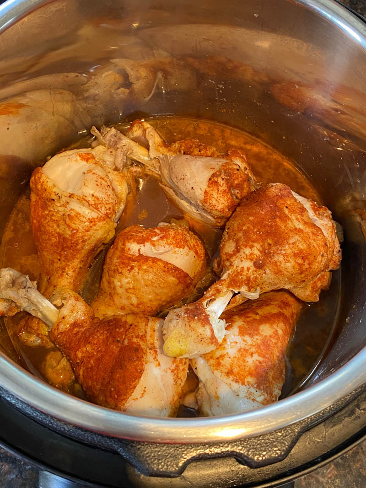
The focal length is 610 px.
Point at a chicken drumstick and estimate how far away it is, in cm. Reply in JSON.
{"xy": [260, 263], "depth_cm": 34.7}
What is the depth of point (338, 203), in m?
0.408
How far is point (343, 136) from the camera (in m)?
0.381
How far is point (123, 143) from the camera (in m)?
0.405
